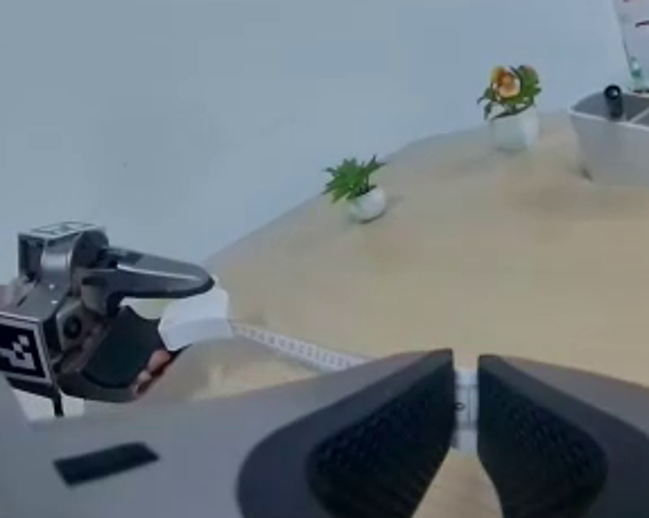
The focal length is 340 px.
Input: What's the distance between pixel x=439, y=186 and pixel x=390, y=136?
[a] 0.292 m [b] 0.442 m [c] 0.193 m [d] 0.668 m
Output: d
Input: the case at x=195, y=320 further from lens than pixel x=584, y=1
[a] Yes [b] No
Output: b
Input: Please identify which of pixel x=439, y=186 and pixel x=627, y=5 is nearest the camera.
[a] pixel x=627, y=5 [b] pixel x=439, y=186
Output: b
